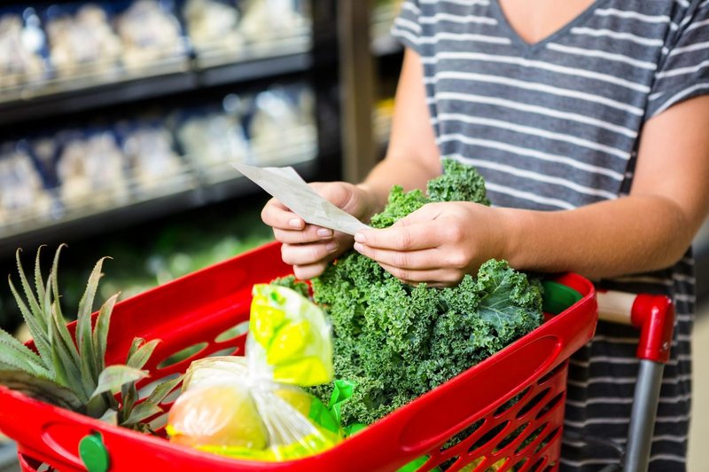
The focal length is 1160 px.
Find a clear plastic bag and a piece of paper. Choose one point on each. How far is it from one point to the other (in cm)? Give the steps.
Clear plastic bag: pixel (263, 386), depth ≈ 108.4 cm
Piece of paper: pixel (300, 198), depth ≈ 120.6 cm
Offset across the image ≈ 18.2 cm
Depth offset = 120.6 - 108.4 = 12.2 cm
Straight-line distance = √(offset across the image² + depth offset²) = √(18.2² + 12.2²) = 21.9 cm
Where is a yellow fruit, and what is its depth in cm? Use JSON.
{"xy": [217, 419], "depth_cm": 105.5}
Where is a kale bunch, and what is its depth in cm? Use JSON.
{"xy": [419, 315], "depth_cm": 120.0}
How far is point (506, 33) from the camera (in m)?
1.59
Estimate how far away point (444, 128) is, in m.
1.66
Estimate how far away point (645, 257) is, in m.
1.40
